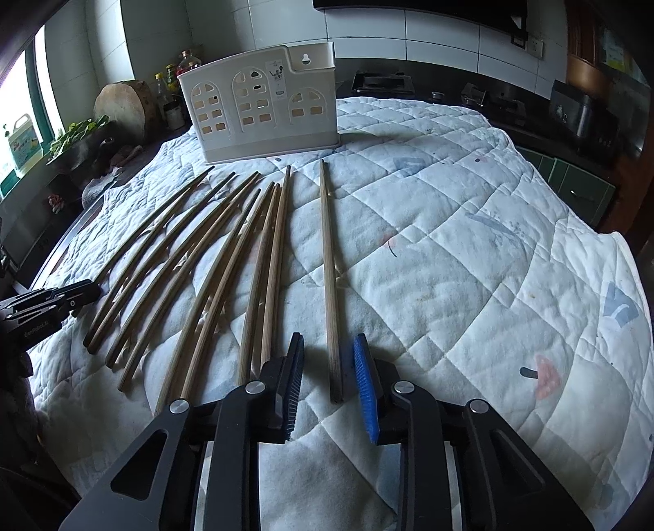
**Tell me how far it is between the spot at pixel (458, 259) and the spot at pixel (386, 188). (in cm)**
They're about 10 cm apart.

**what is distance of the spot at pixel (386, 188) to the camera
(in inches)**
The spot at pixel (386, 188) sits about 9 in away.

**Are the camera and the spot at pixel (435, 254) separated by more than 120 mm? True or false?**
true

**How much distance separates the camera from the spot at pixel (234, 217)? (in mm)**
207 mm or so.

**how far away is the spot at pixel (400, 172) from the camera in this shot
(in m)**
Around 0.24 m.

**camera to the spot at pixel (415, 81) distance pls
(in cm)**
The camera is 77 cm from the spot at pixel (415, 81).

